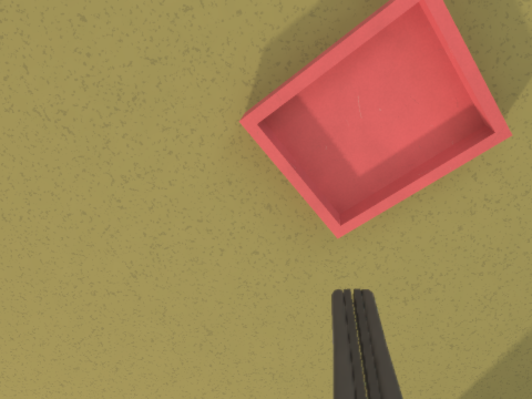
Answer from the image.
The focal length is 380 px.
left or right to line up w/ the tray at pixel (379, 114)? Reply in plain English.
Easy: right.
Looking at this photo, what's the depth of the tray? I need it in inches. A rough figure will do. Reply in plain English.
That's 7 in.
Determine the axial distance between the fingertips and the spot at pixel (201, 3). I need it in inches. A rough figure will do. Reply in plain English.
4 in along the approach axis.
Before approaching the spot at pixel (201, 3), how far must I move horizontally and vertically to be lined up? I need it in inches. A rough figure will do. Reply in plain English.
Slide 2 in left and 3 in up.
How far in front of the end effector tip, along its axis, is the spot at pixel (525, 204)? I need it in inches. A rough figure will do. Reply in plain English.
I'd say 4 in.
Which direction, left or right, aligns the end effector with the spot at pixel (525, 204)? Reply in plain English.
Right!
